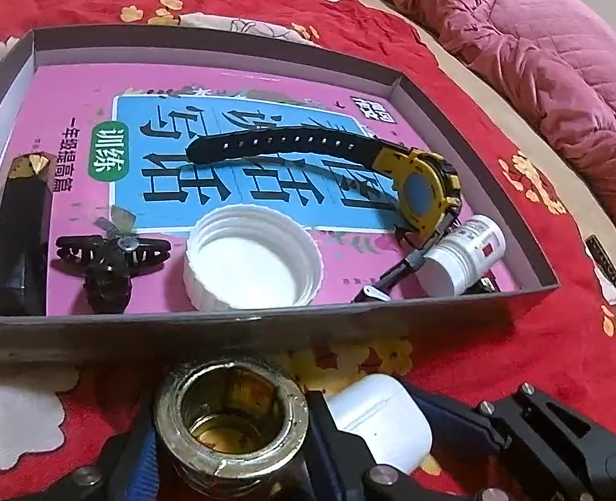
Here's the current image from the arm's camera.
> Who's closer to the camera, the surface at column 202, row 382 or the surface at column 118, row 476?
The surface at column 118, row 476.
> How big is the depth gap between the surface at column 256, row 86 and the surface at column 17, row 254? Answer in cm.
16.2 centimeters.
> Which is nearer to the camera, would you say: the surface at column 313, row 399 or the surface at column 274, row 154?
The surface at column 313, row 399.
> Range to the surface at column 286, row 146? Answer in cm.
19.7 centimeters.
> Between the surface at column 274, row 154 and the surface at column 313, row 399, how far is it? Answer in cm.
13.9 centimeters.
